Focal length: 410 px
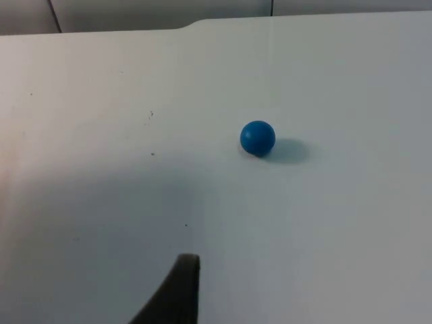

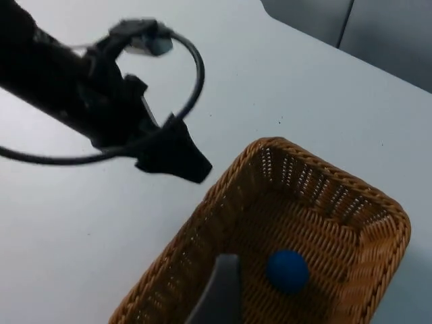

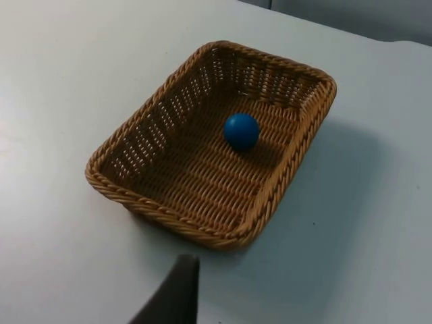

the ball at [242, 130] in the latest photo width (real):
4.6 centimeters.
